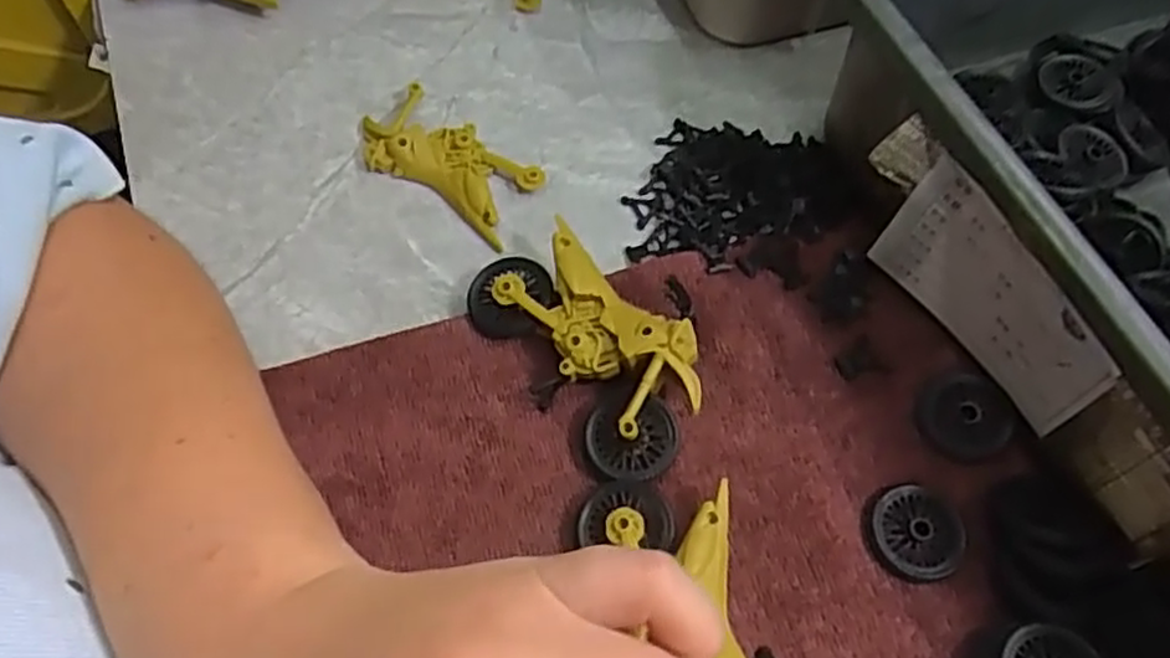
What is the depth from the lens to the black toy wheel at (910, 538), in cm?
33.1
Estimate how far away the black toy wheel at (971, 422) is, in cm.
35.6
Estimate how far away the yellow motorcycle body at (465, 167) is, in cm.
42.3
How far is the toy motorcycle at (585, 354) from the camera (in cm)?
36.0
